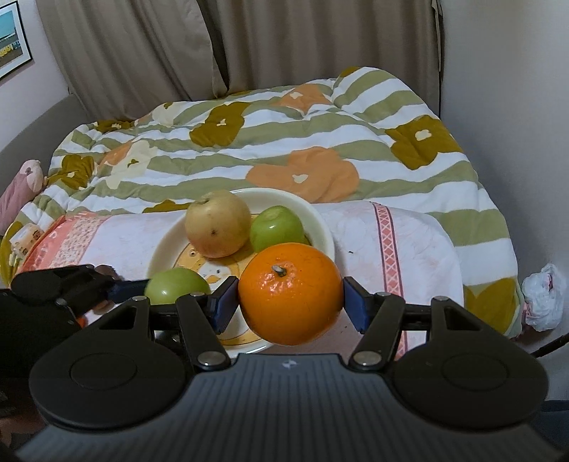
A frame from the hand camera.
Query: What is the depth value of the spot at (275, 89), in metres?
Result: Close to 1.157 m.
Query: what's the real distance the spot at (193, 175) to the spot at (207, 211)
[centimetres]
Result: Roughly 56.4 cm.
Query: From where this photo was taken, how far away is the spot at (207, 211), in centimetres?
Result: The depth is 25.5 cm.
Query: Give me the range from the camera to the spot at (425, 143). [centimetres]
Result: About 62.6 cm.
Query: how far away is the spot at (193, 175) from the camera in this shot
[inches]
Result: Somewhere near 30.1 in.
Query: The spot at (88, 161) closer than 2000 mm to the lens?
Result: yes
